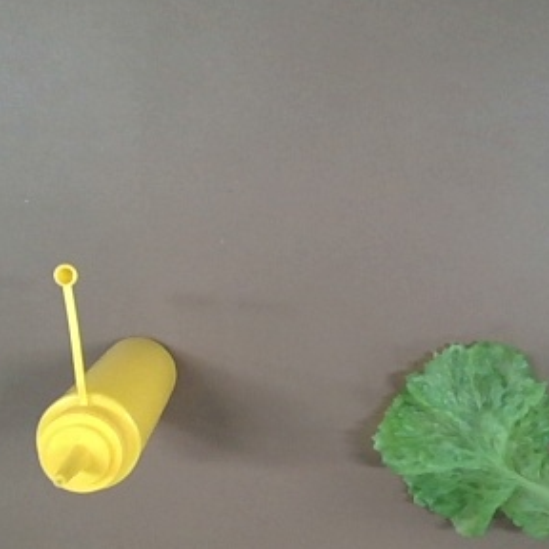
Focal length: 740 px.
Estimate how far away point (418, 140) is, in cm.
44.1
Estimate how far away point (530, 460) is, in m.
0.47
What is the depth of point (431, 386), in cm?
45.9
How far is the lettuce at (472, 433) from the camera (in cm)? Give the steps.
Real size: about 13.4 cm
Edge pixels: (426, 368), (546, 537)
Size in the image = sqrt((546 - 426)^2 + (537 - 368)^2) = 207 px
Distance from the camera = focal length * real size / size in the image = 740 * 13.4 / 207 = 47.9 cm
